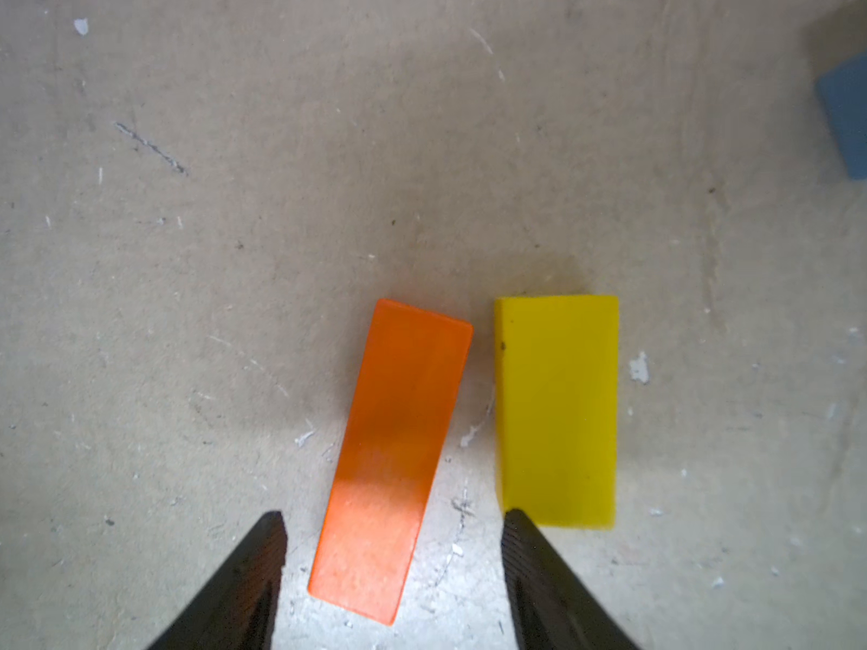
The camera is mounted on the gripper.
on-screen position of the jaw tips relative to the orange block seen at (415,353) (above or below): below
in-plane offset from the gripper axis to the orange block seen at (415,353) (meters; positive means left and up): -0.007, 0.034
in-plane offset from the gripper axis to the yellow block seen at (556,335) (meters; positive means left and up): -0.044, 0.041
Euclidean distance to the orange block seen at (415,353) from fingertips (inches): 1.7
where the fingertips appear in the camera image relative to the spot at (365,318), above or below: below
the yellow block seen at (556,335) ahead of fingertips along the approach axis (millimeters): 25
